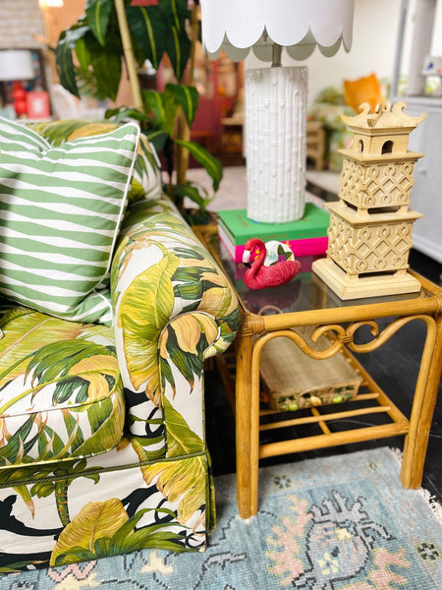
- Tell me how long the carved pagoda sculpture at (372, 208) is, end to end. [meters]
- approx. 0.471 m
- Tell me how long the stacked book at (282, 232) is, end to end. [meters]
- approx. 0.303 m
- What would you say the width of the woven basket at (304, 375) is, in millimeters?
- approx. 286 mm
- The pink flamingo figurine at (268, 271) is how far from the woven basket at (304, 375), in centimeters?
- approx. 37.7 cm
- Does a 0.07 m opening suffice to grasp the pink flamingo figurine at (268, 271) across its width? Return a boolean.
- false
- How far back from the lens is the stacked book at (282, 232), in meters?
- approx. 2.077 m
